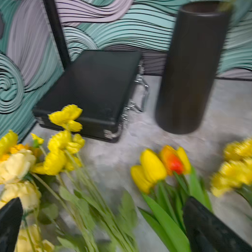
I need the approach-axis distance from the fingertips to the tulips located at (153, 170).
11.3 centimetres
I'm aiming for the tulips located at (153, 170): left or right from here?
right
